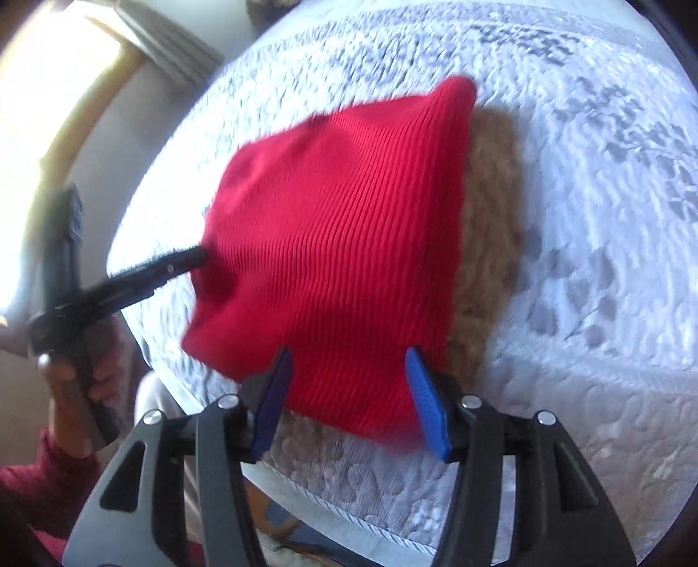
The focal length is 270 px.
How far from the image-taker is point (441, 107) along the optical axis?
14.9 cm

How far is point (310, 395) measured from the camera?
0.461 feet

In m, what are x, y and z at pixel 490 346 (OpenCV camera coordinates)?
(0.081, 0.035, 0.138)

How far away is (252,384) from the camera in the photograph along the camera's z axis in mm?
85

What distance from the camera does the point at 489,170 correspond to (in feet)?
0.568

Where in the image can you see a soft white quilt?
(588,271)

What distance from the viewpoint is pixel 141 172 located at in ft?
2.849

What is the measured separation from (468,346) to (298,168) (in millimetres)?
185

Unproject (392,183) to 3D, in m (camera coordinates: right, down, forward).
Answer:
(0.023, -0.055, 0.135)

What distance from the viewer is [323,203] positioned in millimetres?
165

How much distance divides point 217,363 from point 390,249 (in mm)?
149

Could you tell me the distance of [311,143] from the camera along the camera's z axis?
0.727ft

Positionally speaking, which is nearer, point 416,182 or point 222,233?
point 416,182

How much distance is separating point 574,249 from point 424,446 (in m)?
0.156

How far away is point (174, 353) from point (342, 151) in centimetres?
27.8

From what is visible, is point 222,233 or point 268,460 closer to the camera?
point 268,460

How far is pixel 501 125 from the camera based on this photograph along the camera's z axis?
0.180m

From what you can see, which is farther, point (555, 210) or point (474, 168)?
point (474, 168)
